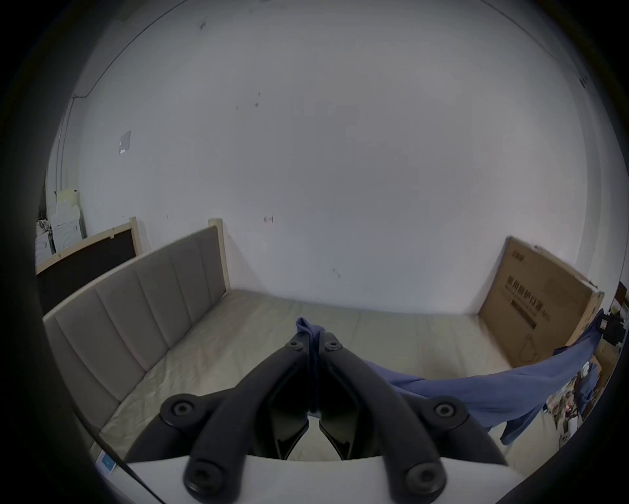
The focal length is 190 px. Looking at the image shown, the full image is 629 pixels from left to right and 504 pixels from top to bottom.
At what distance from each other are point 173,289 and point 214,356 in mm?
292

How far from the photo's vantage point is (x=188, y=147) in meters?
0.749

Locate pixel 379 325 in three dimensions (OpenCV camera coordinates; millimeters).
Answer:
(290, 326, 769)

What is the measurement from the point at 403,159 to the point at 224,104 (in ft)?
2.861

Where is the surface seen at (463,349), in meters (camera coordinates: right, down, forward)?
(0.656, 0.428, 0.577)

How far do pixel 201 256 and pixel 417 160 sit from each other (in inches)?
39.69

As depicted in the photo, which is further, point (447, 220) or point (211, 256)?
point (211, 256)

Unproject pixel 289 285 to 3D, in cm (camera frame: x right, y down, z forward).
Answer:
(-13.2, 16.7, 93.0)

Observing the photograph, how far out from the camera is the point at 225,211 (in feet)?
2.773

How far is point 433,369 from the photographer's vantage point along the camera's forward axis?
50.9cm

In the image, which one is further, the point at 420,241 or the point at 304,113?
the point at 420,241

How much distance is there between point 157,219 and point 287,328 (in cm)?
111.1

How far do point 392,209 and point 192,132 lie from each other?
1.089m

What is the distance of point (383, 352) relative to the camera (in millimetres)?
614

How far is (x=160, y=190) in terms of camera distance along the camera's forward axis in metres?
0.865

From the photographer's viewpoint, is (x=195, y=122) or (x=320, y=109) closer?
(x=320, y=109)

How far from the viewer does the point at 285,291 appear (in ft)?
3.103

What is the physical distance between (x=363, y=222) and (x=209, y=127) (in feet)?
2.935

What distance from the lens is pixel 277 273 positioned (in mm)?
916

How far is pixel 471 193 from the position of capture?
2.013 ft

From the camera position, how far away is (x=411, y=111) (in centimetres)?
55.1
